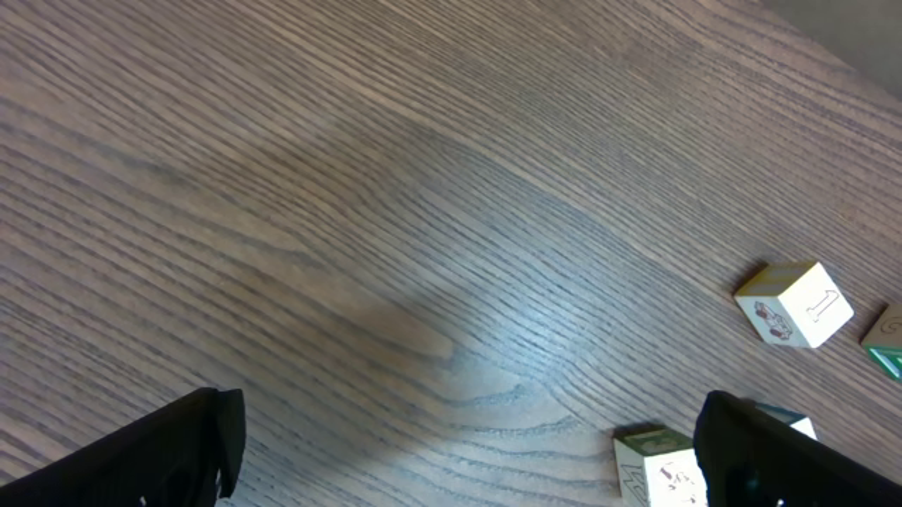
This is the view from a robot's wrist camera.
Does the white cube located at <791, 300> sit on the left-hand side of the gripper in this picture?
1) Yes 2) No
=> 2
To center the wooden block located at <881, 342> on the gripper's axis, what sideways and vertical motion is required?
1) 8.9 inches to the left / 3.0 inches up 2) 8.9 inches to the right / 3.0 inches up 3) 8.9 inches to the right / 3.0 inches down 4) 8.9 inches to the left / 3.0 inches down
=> 3
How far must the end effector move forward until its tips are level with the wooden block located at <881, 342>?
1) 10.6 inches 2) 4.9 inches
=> 2
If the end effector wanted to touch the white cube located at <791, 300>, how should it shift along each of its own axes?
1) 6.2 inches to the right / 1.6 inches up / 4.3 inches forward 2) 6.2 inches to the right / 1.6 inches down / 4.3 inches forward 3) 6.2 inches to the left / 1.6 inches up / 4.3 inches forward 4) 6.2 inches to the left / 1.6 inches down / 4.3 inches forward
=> 2
